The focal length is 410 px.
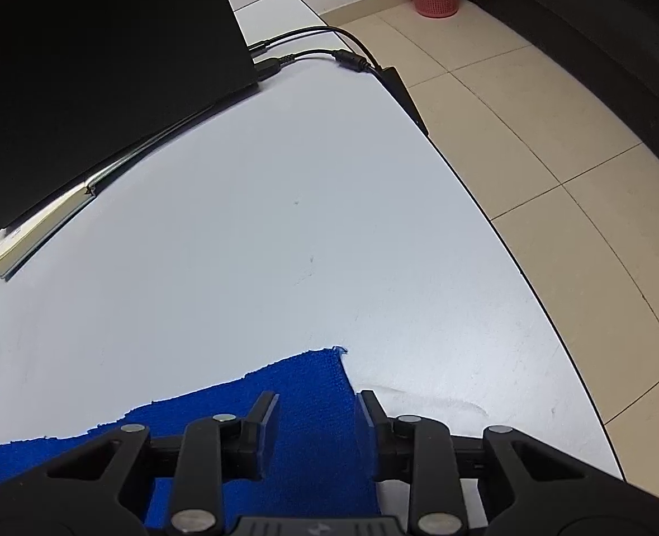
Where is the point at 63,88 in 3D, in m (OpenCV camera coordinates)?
(-0.212, -0.151, 0.266)

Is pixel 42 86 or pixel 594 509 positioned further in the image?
pixel 42 86

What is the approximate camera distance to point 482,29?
146.8 centimetres

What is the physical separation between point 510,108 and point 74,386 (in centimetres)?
142.1

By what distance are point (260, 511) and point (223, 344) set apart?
0.336ft

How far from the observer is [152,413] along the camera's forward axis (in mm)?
236

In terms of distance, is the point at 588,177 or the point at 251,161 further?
the point at 588,177

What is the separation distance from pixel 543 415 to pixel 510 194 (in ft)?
3.444

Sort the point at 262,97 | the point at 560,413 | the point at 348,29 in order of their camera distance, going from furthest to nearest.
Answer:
the point at 348,29, the point at 262,97, the point at 560,413

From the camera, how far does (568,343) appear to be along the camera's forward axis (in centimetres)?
89.2

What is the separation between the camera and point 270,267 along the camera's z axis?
26.3 cm

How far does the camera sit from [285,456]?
20.6 centimetres

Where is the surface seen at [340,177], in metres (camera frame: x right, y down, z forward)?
(0.007, -0.062, 0.282)

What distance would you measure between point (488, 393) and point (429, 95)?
1.360 metres

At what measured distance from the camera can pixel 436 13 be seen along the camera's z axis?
5.064ft

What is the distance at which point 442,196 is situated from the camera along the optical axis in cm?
25.6

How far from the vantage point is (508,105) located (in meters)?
1.254

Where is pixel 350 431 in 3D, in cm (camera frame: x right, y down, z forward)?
(1.1, 8.4, 20.5)

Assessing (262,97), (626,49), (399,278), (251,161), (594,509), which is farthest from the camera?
(626,49)

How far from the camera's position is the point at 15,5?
19.2cm

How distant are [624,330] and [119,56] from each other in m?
1.135

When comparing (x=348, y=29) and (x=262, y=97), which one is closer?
(x=262, y=97)

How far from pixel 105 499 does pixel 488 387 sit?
189mm
